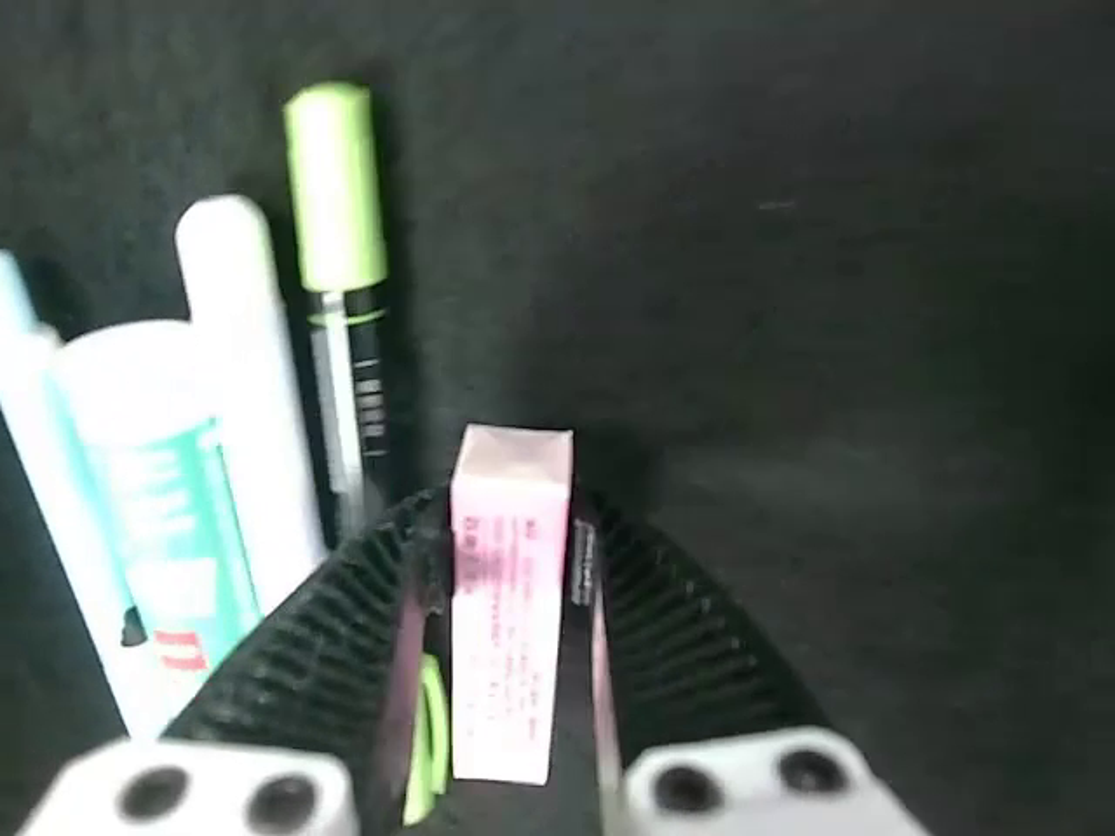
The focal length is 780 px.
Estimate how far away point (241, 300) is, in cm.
11.5
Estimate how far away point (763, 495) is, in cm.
13.8
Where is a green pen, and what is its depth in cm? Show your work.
Location: (331, 148)
Edges: (310, 312), (383, 305)
Size in the image = sqrt((383 - 310)^2 + (312 - 305)^2) = 73 px
Real size: about 1.1 cm
Distance = focal length * real size / size in the image = 780 * 1.1 / 73 = 11.8 cm
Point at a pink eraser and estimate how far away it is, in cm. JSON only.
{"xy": [513, 478], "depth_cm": 11.8}
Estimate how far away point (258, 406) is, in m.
0.122
